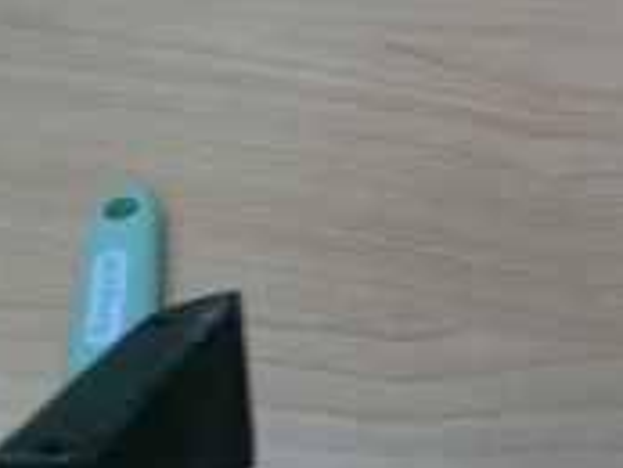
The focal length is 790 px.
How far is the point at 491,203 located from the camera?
7.23 inches

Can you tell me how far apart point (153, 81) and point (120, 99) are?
10 millimetres

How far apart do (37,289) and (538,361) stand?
0.110 m

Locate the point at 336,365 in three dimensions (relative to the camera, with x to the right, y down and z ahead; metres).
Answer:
(0.006, 0.027, 0.162)

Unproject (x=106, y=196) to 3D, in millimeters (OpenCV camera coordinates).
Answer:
(-46, -8, 196)

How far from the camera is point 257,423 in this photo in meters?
0.155

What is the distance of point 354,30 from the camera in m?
0.236

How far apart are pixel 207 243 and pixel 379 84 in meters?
0.067

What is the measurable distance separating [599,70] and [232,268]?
113 mm

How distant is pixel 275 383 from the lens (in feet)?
0.529

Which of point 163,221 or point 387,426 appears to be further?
point 163,221

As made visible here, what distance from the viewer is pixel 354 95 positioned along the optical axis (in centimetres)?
21.6

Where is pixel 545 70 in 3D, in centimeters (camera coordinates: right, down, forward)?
(6.5, -4.6, 21.2)

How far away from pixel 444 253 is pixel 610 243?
3.8 cm

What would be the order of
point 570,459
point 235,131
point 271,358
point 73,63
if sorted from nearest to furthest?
point 570,459, point 271,358, point 235,131, point 73,63

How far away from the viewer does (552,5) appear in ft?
0.760

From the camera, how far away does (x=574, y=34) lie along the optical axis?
22.2cm

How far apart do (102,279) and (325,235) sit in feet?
0.157

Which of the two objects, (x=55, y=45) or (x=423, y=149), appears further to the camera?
(x=55, y=45)

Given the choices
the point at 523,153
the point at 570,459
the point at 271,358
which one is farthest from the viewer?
the point at 523,153

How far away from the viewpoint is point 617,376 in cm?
14.8

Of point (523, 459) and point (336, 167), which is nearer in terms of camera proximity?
point (523, 459)

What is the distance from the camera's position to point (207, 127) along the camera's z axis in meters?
0.216
